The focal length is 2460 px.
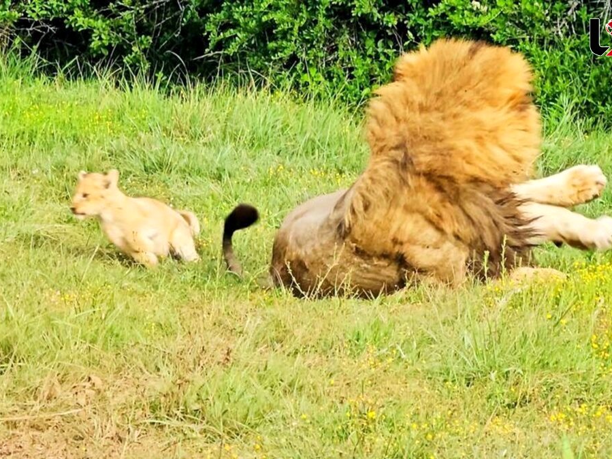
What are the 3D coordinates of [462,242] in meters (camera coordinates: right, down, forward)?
(0.60, 0.05, 9.42)

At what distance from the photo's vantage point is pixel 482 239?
370 inches

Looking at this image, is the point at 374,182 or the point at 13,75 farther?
the point at 13,75

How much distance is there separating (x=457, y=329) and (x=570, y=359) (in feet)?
1.97

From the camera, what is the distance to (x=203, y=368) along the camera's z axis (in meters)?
8.12

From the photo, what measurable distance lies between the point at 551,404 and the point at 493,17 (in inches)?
386

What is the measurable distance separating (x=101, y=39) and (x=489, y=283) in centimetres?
1194

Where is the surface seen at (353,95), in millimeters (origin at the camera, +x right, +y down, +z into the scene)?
(358, -1006, 18502)

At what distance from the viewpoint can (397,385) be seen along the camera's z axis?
26.3ft

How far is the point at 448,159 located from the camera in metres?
9.23

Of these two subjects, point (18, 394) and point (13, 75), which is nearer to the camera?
point (18, 394)

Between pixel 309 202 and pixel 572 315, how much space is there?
214cm

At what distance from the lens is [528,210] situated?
9.83 meters

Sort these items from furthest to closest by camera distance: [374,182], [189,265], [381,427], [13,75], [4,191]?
1. [13,75]
2. [4,191]
3. [189,265]
4. [374,182]
5. [381,427]

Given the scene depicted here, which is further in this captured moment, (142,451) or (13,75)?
(13,75)

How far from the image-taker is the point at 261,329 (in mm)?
8937

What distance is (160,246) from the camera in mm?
12075

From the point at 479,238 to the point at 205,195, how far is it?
5.22 m

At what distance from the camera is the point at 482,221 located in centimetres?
935

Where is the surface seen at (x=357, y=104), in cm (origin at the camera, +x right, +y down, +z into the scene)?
(39, -94, 1844)

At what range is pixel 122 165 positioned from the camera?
15292mm

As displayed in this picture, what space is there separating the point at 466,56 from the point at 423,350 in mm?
1412

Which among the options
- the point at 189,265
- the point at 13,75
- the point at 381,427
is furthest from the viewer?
the point at 13,75
